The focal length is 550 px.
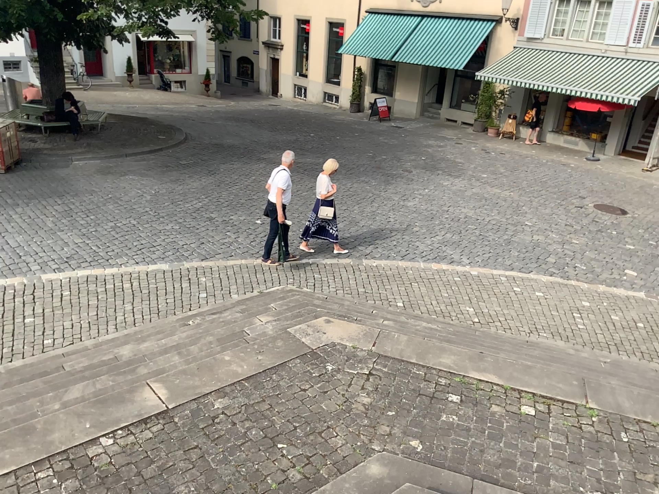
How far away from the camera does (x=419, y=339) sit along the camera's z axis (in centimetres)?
448

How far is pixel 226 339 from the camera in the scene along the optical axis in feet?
14.8

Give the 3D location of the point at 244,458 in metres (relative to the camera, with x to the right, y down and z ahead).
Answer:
(-0.45, 1.20, 3.12)

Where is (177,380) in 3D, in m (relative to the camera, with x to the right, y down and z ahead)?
(-1.02, 0.93, 3.82)

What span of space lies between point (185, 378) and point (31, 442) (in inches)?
40.4

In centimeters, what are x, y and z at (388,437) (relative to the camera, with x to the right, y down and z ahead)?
(40, 117, 336)

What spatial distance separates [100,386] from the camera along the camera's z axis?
12.7ft

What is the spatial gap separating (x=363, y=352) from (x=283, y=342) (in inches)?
25.4

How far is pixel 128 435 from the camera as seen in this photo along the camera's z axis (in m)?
3.29

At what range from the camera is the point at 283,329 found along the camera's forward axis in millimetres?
4578

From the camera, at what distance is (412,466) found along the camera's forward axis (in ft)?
9.80

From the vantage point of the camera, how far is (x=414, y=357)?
4.22 meters

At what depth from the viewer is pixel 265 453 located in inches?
125

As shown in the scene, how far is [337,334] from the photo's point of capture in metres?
4.47
